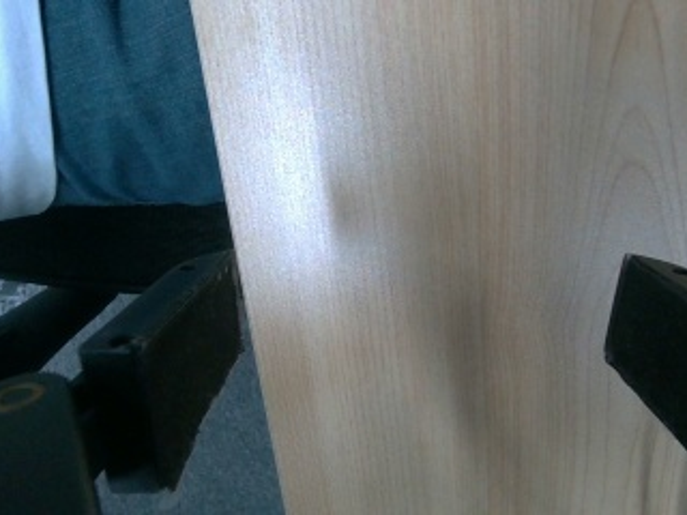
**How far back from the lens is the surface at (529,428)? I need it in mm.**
161 mm

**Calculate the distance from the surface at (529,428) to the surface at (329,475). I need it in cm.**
7.7 cm

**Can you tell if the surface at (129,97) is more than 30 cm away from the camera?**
No

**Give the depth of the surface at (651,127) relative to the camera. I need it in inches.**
5.0 in

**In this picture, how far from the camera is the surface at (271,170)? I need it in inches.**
5.9 in

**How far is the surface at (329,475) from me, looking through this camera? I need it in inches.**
7.1 in

